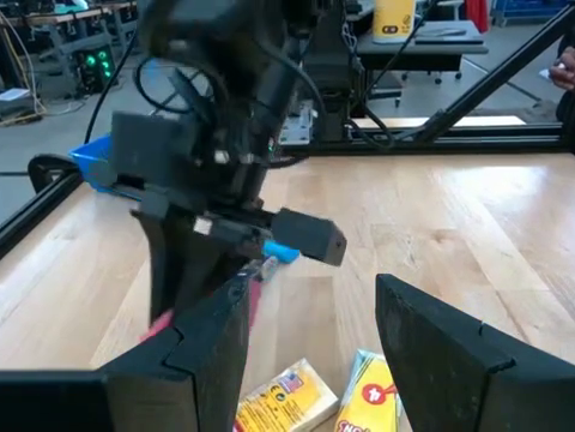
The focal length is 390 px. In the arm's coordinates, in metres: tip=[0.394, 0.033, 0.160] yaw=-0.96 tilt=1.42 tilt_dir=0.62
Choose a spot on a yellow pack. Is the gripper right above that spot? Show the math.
Yellow pack: at (370, 409)
Where the gripper would land: below the image
Offset right in the image ≈ 0.039 m
Offset up in the image ≈ 0.061 m
Image right, in the arm's axes = (cos(yaw), sin(yaw)) = (cos(-0.96), sin(-0.96)) = (0.574, -0.819)
Image up, in the arm's axes = (-sin(yaw), cos(yaw)) = (0.819, 0.574)
Move = offset right × image right + offset up × image up = 0.039 × (0.574, -0.819) + 0.061 × (0.819, 0.574) = (0.072, 0.003) m
Target = tip + move = (0.394, 0.033) + (0.072, 0.003) = (0.466, 0.036) m
Distance to move = √(0.072² + 0.003²) = 0.072 m
Lined up (within 0.02 m)? 0.072 ≥ 0.02, so no
